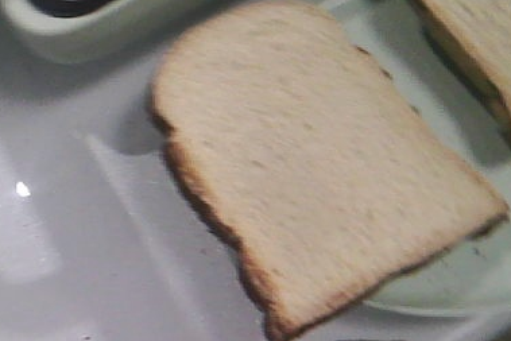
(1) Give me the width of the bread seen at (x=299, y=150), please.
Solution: Close to 0.096 m.
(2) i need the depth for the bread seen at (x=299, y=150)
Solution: That's 0.268 m.
